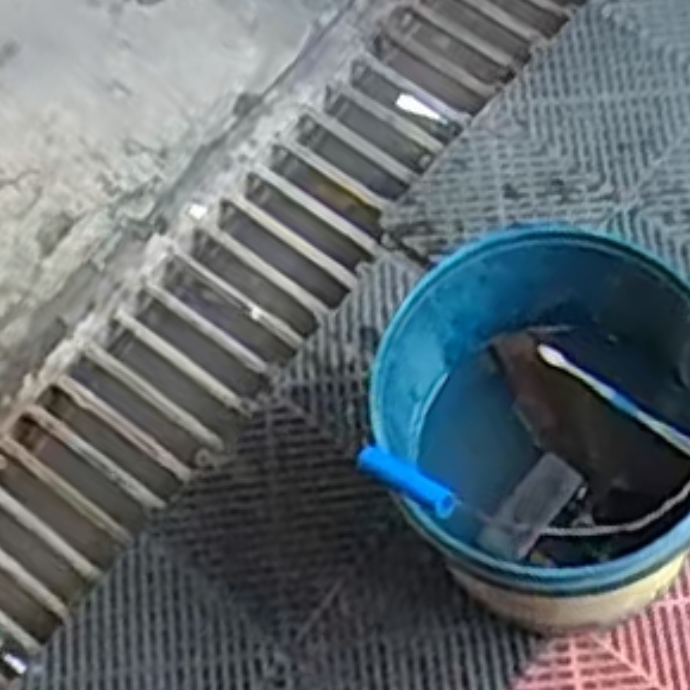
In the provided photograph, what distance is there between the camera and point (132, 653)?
58.14 inches

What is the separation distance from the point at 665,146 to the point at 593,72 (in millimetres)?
138

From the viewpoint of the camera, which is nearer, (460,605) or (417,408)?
(417,408)

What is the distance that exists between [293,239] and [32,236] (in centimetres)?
31.6

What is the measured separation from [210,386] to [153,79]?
45.5 cm

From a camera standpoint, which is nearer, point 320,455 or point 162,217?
point 320,455

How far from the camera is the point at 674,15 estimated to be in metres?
1.753

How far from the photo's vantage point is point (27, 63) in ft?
5.964

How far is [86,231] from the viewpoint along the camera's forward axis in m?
1.693

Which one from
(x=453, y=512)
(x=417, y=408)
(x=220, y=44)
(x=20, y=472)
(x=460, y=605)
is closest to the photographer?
(x=453, y=512)

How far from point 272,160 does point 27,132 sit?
1.060 ft

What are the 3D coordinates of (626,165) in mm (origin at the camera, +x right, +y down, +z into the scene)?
(337, -214, 1643)

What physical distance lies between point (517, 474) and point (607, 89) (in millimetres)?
586

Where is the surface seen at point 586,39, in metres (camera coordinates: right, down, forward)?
(0.308, -0.390, 1.746)

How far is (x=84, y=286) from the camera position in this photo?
165.7 centimetres

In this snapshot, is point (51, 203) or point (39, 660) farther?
point (51, 203)

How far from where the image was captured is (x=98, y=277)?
1.664 m

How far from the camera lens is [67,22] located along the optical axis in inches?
71.86

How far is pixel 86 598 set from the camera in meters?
1.516

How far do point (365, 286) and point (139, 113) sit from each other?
1.317 feet

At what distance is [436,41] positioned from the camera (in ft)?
5.889

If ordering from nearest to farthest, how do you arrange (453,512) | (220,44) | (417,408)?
(453,512)
(417,408)
(220,44)

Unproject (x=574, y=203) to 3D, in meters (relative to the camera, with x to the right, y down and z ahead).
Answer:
(0.272, -0.167, 1.632)
